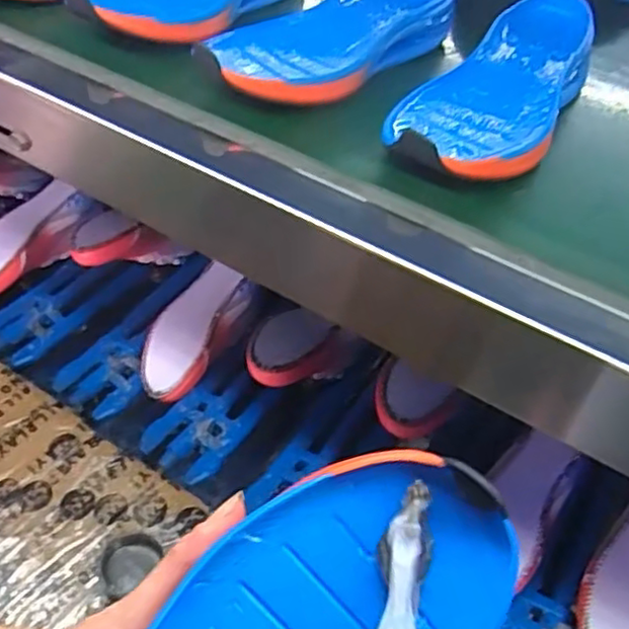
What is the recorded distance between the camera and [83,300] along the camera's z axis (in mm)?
921

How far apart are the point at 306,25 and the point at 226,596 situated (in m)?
0.433

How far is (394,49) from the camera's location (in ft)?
1.776

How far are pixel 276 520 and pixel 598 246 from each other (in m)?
0.284

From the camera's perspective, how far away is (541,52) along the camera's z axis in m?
0.527

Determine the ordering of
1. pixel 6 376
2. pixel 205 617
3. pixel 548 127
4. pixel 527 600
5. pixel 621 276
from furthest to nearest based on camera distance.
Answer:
pixel 6 376 → pixel 527 600 → pixel 548 127 → pixel 621 276 → pixel 205 617

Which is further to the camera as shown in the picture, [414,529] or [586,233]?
[586,233]

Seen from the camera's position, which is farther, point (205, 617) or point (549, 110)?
point (549, 110)

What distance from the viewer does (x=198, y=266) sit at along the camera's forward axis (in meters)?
0.900

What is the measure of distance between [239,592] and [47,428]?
0.535 m

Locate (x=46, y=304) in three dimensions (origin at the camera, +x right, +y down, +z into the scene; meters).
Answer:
(-0.350, -0.013, 0.899)

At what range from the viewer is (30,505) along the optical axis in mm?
681

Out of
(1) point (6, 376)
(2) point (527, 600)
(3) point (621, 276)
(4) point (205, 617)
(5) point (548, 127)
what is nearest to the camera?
(4) point (205, 617)

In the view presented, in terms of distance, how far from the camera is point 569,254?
1.428 feet

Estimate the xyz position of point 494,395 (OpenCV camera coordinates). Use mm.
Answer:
(219, 99, 843)

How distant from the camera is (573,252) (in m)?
0.436

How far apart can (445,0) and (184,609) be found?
49.7 cm

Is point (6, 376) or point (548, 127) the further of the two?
point (6, 376)

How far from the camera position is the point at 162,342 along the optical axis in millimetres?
837

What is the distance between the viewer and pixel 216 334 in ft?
2.731

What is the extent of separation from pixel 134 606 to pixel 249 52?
1.291 ft

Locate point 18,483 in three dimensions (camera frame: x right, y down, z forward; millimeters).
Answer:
(-300, 172, 698)

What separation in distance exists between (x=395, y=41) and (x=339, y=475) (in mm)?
387
